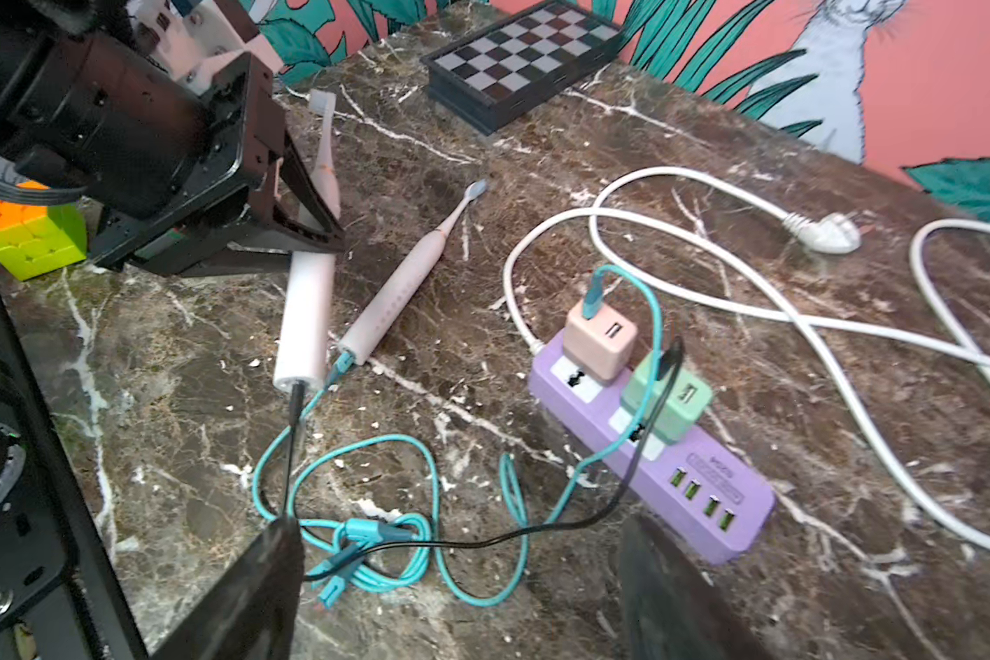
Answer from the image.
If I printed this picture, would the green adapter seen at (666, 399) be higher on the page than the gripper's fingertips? Yes.
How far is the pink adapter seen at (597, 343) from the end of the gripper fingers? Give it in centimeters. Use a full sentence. Measured at the fingertips, my distance to the pink adapter seen at (597, 343) is 21.6cm.
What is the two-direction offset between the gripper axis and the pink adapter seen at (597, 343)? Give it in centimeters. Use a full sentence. In the tool frame, pointing the fingers straight at the pink adapter seen at (597, 343) calls for a shift of 8.5cm to the right and 8.1cm down.
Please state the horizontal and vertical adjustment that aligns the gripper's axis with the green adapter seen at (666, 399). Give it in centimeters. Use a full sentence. To line the gripper up with the green adapter seen at (666, 399) in its own frame, it should move 11.8cm to the right and 9.4cm down.
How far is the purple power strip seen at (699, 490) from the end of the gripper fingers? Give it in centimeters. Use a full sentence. Measured at the fingertips, my distance to the purple power strip seen at (699, 490) is 24.6cm.
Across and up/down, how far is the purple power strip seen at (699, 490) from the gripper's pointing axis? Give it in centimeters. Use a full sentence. The in-plane displacement from the gripper axis to the purple power strip seen at (699, 490) amounts to 14.3cm to the right and 14.8cm down.
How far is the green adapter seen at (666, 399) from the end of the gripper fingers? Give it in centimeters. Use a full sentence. Measured at the fingertips, my distance to the green adapter seen at (666, 399) is 21.1cm.
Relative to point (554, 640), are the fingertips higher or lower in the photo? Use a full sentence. The fingertips are higher in the photo.
